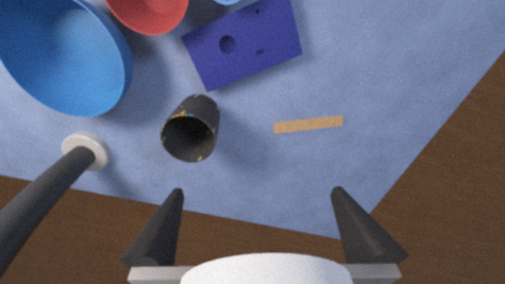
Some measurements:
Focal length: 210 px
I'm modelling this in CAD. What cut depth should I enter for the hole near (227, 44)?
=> 14 millimetres
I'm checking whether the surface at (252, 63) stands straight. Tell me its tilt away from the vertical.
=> 90 deg
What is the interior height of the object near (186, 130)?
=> 109 millimetres
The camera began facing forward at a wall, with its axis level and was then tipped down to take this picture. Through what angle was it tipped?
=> 61 deg
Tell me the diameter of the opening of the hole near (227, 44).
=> 27 millimetres
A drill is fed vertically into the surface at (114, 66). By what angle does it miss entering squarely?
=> 0 deg
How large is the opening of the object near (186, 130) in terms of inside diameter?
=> 81 millimetres
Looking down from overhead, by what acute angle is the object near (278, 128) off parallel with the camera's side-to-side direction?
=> 6 deg
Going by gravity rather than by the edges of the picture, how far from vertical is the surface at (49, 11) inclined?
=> 33 deg
